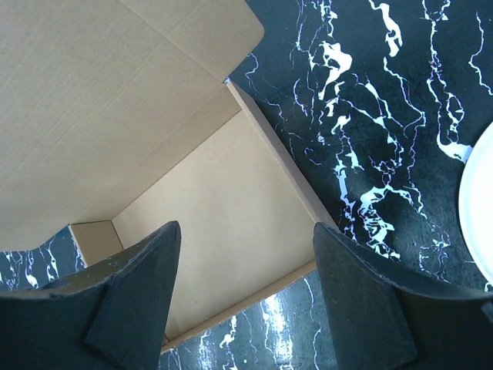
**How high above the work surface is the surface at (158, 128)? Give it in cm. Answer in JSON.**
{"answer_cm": 7.4}

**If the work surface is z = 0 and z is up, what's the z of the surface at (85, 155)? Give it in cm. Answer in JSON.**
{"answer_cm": 11.6}

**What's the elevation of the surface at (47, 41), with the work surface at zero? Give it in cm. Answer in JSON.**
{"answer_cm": 19.2}

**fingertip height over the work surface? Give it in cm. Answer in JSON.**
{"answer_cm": 17.0}

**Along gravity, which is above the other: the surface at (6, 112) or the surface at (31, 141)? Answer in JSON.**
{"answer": "surface at (6, 112)"}

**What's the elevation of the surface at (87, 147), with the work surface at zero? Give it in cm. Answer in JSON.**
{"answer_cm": 12.0}

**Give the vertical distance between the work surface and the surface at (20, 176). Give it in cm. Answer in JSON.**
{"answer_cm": 15.1}

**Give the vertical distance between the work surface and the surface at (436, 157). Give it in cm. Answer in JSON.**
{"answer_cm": 0.0}

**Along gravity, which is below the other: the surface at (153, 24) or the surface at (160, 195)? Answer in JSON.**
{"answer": "surface at (160, 195)"}

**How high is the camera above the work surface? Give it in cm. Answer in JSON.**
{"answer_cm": 30.7}

